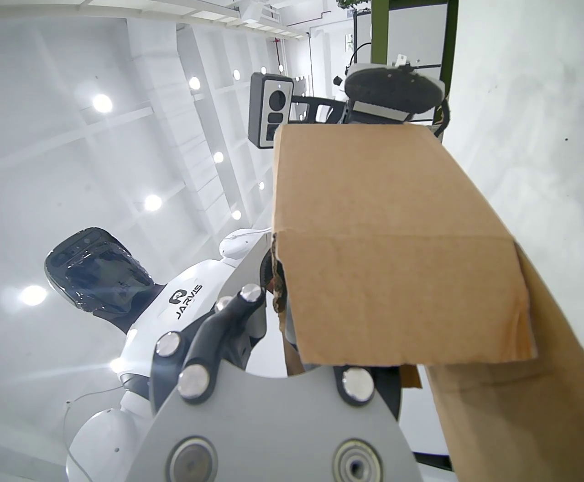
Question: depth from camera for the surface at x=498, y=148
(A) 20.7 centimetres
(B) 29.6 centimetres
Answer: B

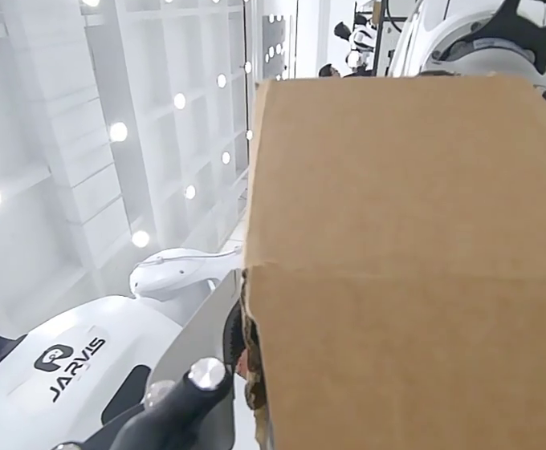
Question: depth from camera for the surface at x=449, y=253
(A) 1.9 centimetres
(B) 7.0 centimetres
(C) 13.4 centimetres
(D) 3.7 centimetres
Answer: B

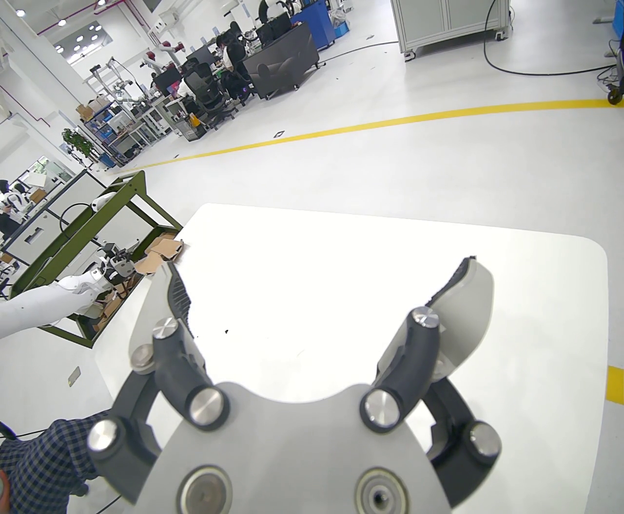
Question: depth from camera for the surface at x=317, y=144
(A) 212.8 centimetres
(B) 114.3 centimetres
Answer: A

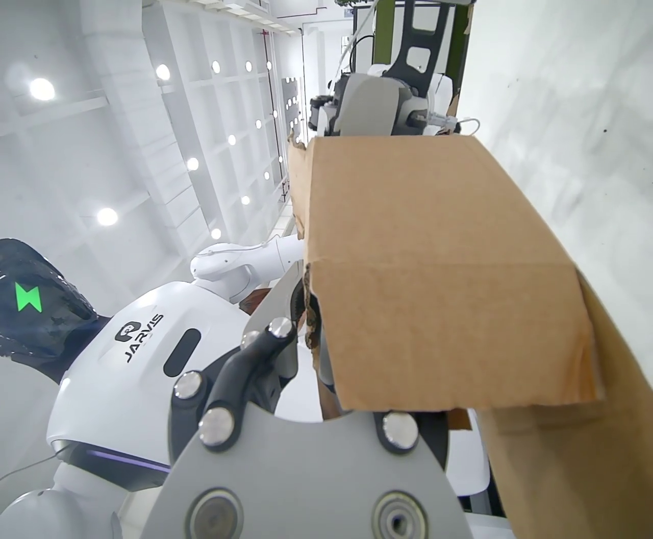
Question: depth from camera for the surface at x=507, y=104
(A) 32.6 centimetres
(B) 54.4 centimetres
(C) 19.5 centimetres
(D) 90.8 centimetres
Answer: A

